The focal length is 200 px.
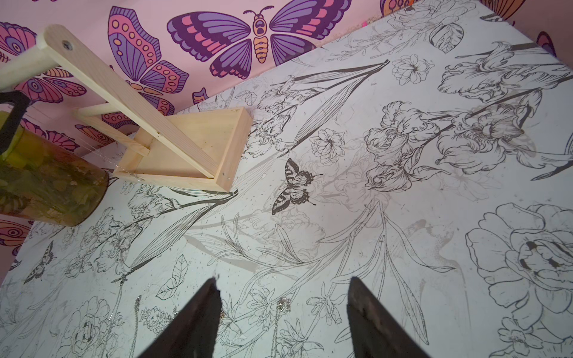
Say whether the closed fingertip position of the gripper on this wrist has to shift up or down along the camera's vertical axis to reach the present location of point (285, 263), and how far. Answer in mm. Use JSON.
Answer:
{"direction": "down", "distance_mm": 57}

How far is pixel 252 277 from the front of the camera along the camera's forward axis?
0.271m

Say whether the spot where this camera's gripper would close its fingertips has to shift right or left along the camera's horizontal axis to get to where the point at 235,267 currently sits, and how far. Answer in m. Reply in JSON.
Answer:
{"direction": "left", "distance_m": 0.067}

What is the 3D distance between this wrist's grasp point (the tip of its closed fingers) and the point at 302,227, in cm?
18.5

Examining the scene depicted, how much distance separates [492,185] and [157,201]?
0.522m

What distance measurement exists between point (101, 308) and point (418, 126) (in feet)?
1.876

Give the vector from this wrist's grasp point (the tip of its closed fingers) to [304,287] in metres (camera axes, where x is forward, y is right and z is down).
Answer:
(0.148, 0.028, 0.076)

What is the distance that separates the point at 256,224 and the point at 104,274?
0.317 metres

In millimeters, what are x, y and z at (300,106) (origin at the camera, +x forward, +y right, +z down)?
(381, 36, -121)

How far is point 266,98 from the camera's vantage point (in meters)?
0.430

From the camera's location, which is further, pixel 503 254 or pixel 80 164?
pixel 80 164

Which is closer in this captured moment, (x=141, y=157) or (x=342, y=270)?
(x=342, y=270)

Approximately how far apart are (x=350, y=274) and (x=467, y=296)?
10.5 centimetres

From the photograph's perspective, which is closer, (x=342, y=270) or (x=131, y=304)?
(x=342, y=270)

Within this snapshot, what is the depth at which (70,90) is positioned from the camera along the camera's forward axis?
19.37 inches

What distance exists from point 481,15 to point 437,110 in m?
0.192

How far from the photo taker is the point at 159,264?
1.111 feet

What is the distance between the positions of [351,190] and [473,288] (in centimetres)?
14.6

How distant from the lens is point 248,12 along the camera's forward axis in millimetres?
409

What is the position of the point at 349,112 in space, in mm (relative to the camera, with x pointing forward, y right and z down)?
(335, 114, -99)

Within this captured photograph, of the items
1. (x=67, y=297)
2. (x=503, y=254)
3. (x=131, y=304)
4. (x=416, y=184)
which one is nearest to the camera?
(x=503, y=254)

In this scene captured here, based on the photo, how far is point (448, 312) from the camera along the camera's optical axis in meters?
0.189

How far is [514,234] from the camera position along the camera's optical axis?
197 millimetres

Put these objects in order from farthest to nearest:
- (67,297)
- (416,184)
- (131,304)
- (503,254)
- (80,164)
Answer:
(80,164) > (67,297) > (131,304) > (416,184) > (503,254)

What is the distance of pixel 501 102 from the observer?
0.254 m

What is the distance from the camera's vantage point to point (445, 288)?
197mm

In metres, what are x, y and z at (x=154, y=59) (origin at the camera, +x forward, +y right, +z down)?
(0.459, -0.289, -0.248)
